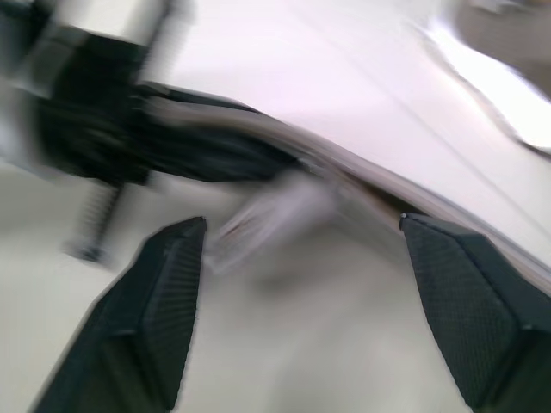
**For my depth test, please say which of point (x=240, y=163) and point (x=437, y=279) is the farther object.**
Point (x=240, y=163).

**Estimate how far from the lens point (x=186, y=239) is. Answer in inches.**
Approximately 3.2 inches.

**If I'm looking through this camera, how far away is point (x=465, y=53) in inches?**
Approximately 14.7 inches.

**How far from the camera would you say point (x=164, y=263) is in inches?**
Approximately 2.7 inches.

**Could you estimate how far point (x=491, y=97) is from the camera in inches?**
Approximately 13.6 inches.

**How far into the scene is point (x=532, y=78), counting from the camera in inches?**
Approximately 12.3 inches.

**Q: distance between point (x=186, y=239) and point (x=532, y=78) in inches?**
Approximately 14.6 inches.

